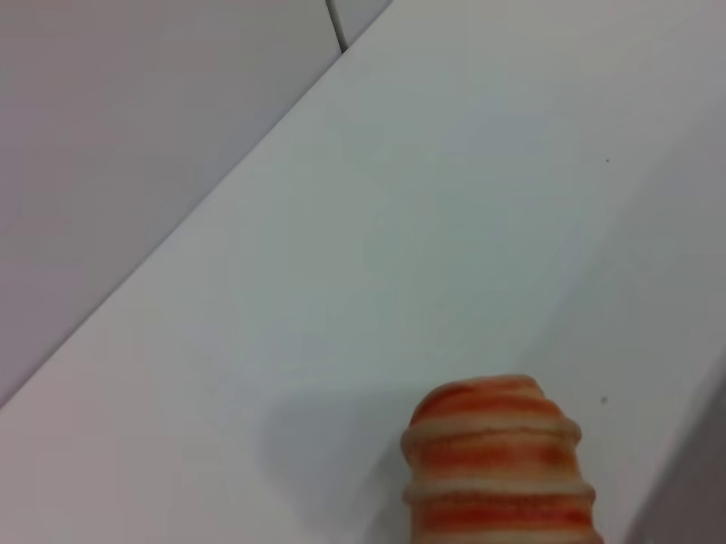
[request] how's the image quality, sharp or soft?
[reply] Rather soft, with dull lighting
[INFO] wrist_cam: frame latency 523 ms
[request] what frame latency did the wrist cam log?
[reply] 523 ms
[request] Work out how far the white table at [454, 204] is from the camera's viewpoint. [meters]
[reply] Close to 0.318 m.
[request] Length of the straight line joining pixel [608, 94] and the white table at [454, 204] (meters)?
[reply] That's roughly 0.091 m.
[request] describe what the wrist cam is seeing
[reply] A mostly bare, pale flat surface with a ridged, orange-red and cream striped object poking in at the bottom edge.
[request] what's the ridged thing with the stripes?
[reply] I can't tell for sure, but it's a rounded object with orange-red and cream bands.
